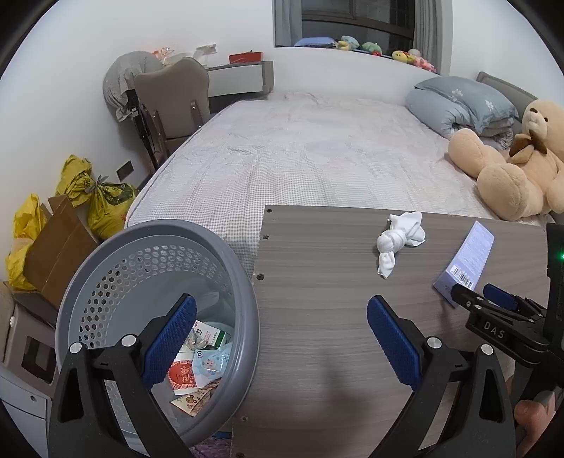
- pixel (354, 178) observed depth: 523 millimeters
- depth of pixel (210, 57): 1179 millimeters
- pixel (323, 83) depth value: 1325 millimeters
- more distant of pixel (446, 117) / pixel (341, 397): pixel (446, 117)
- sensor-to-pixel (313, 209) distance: 296 millimeters
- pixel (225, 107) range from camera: 1204 millimeters
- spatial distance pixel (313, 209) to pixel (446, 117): 1179 millimeters
